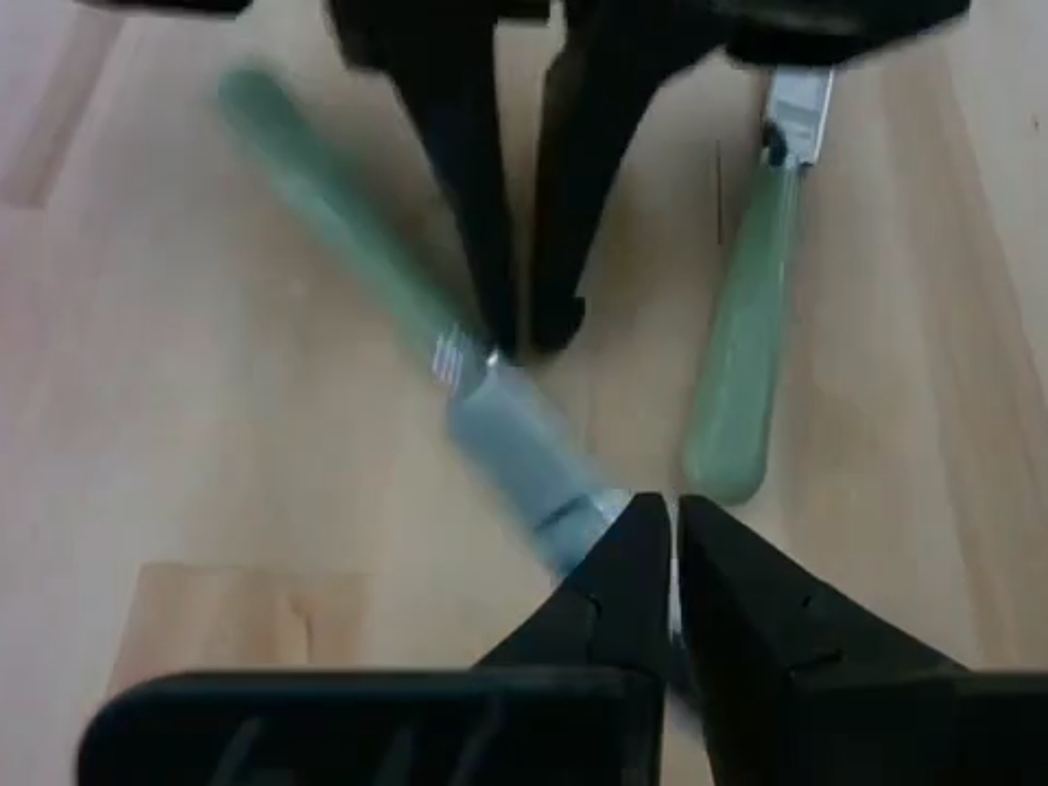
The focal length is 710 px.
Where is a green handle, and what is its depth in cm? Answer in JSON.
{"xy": [730, 415], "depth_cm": 16.3}
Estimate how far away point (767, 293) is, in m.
0.182
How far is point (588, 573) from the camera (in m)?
0.077
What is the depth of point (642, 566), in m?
0.079
